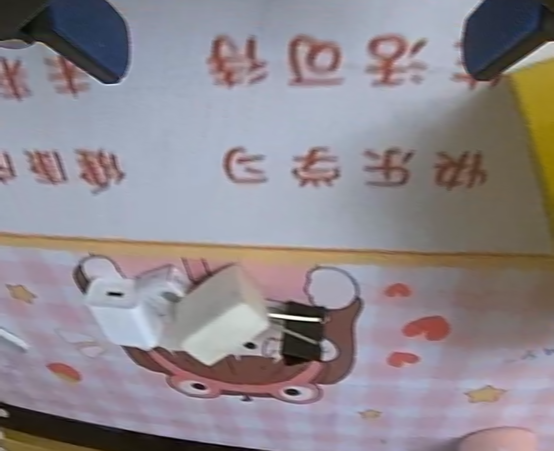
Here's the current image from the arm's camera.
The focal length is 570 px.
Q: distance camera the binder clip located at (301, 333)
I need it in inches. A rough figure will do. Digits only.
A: 14
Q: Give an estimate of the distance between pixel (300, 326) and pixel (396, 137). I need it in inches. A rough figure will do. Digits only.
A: 6
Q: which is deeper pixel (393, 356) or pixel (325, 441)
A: pixel (325, 441)
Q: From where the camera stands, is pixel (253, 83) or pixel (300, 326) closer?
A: pixel (253, 83)
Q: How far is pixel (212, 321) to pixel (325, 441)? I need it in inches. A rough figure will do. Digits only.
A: 12
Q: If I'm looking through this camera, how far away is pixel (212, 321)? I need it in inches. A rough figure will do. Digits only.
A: 13
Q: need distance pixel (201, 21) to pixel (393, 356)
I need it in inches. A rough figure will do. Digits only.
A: 12
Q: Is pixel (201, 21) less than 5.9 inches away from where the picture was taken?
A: no
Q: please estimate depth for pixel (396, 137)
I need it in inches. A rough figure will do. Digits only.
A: 11
